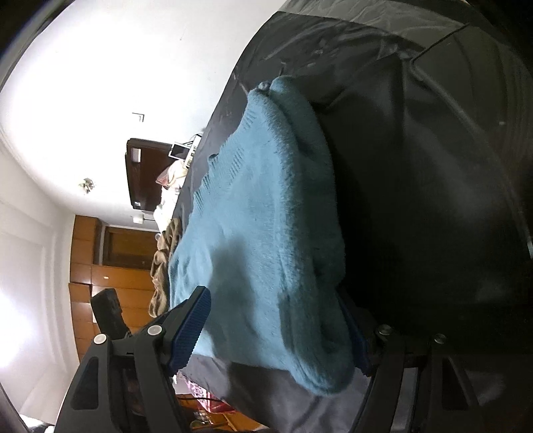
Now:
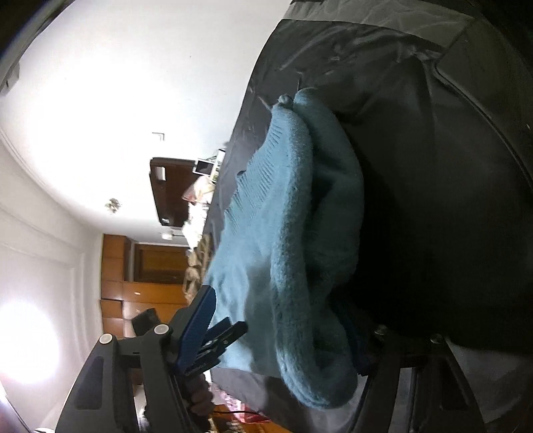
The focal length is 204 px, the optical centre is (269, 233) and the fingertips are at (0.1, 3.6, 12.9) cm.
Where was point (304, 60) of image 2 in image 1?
[289, 52]
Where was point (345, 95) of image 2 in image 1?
[321, 86]
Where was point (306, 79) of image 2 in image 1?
[288, 69]
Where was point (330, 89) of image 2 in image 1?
[309, 79]
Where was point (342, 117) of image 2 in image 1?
[316, 107]
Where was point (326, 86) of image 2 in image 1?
[305, 76]
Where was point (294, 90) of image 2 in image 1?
[273, 78]
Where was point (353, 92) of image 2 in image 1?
[329, 83]
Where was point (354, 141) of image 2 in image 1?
[326, 130]
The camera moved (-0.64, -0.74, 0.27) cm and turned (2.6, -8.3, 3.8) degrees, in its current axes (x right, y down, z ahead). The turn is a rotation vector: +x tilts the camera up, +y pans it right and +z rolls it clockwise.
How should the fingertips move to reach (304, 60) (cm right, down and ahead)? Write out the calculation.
In image 1: (289, 52)
Lens distortion: too large to triangulate
Depth ~ 18.1 cm
Right of the camera ~ 4.3 cm
Down from the camera ~ -21.2 cm
From the fingertips = (right, down, depth) - fingertips = (4.3, -21.2, 18.1) - (0.1, 3.6, 12.9) = (4.2, -24.8, 5.2) cm
Between the fingers? no
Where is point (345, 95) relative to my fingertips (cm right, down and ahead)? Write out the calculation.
In image 1: (321, 86)
Lens distortion: too large to triangulate
Depth ~ 12.4 cm
Right of the camera ~ 5.9 cm
Down from the camera ~ -10.7 cm
From the fingertips = (right, down, depth) - fingertips = (5.9, -10.7, 12.4) - (0.1, 3.6, 12.9) = (5.8, -14.3, -0.5) cm
Between the fingers? no
